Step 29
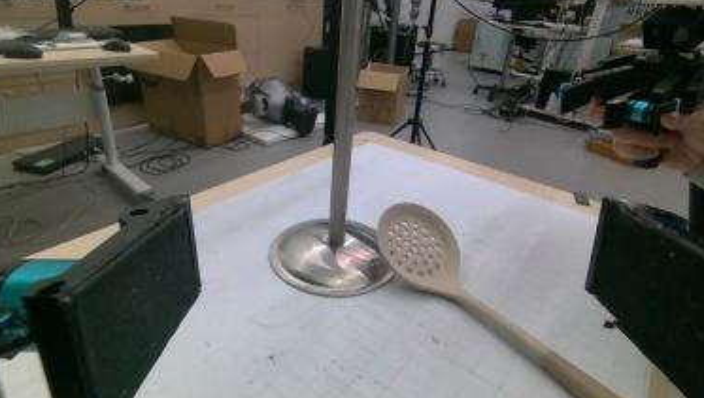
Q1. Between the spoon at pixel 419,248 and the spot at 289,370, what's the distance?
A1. 0.6 ft

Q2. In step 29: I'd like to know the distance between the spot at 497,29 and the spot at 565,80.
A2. 4.2 ft

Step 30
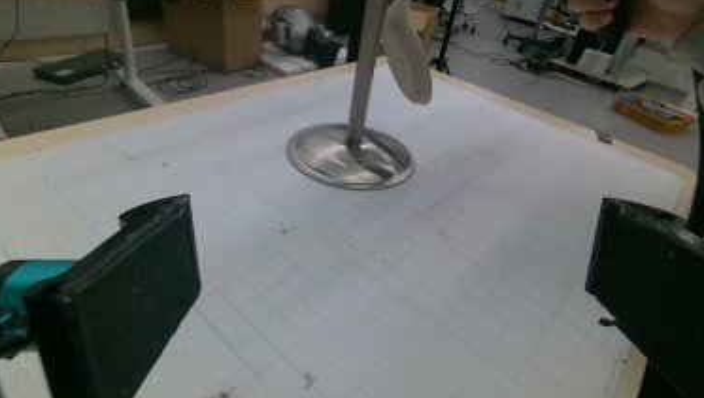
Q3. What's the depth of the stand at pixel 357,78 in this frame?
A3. 1.4 ft

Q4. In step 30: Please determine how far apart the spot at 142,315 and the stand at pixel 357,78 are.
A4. 1.3 ft

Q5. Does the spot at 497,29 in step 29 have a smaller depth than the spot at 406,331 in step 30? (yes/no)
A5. no

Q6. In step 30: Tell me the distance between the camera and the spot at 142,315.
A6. 0.2 ft

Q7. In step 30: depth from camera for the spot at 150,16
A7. 7.8 ft

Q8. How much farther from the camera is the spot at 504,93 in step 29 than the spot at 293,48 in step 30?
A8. 3.2 ft

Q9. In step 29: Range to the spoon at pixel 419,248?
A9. 1.5 ft

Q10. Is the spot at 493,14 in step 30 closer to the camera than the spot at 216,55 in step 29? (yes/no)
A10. no

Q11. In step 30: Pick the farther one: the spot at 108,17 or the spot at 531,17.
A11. the spot at 531,17

